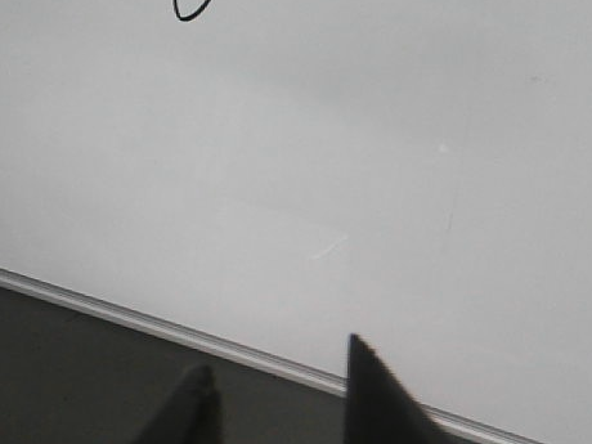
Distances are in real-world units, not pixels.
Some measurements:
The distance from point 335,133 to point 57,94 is 191 mm.
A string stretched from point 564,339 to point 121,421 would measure 928 mm.
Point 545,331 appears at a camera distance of 416 mm.
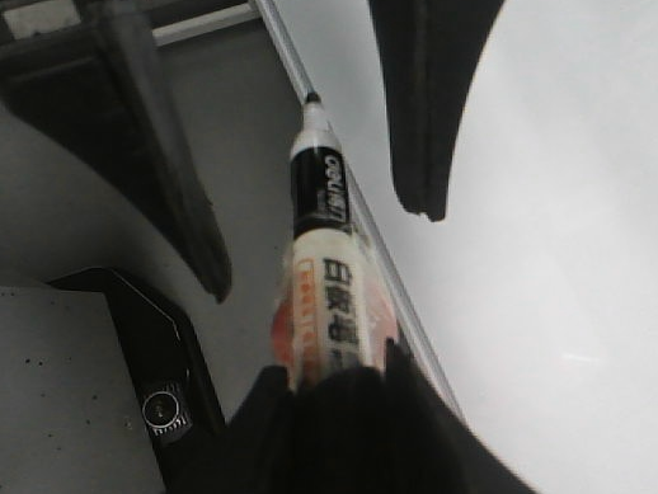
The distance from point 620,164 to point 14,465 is 565 mm.
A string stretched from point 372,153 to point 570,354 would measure 192 mm.
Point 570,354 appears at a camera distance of 358 mm.
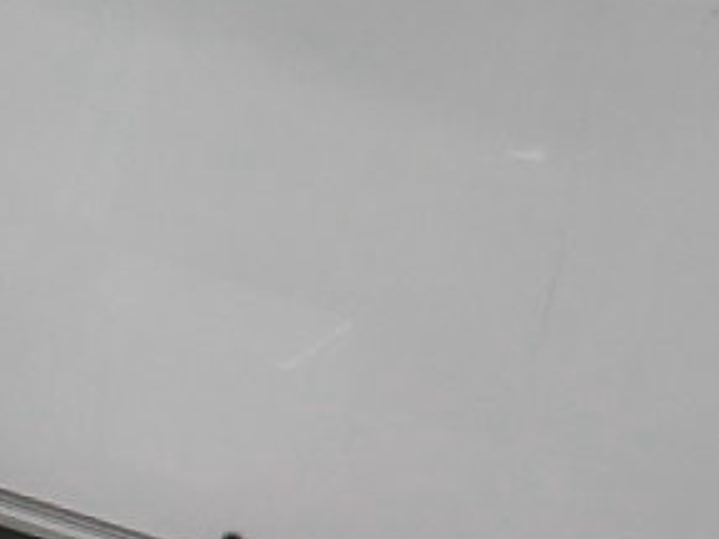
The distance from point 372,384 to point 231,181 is 86 mm.
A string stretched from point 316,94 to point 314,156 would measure 21 mm.
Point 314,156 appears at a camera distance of 396 mm.
